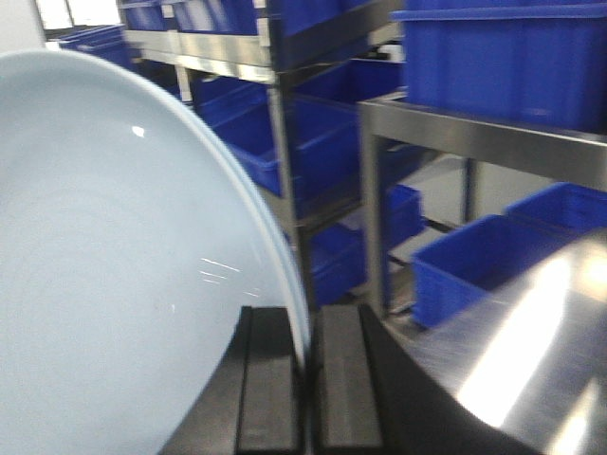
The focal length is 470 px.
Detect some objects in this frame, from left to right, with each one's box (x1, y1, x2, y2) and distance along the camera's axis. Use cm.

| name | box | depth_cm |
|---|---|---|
| metal shelving rack | [125, 0, 402, 310] | 108.6 |
| blue plastic bin | [214, 100, 359, 200] | 128.7 |
| blue plastic bin | [296, 60, 403, 105] | 182.0 |
| metal shelving rack | [360, 95, 607, 315] | 63.5 |
| blue plastic bin | [393, 3, 607, 131] | 68.2 |
| blue plastic bin | [413, 215, 572, 327] | 115.6 |
| blue plastic bin | [506, 183, 607, 236] | 139.6 |

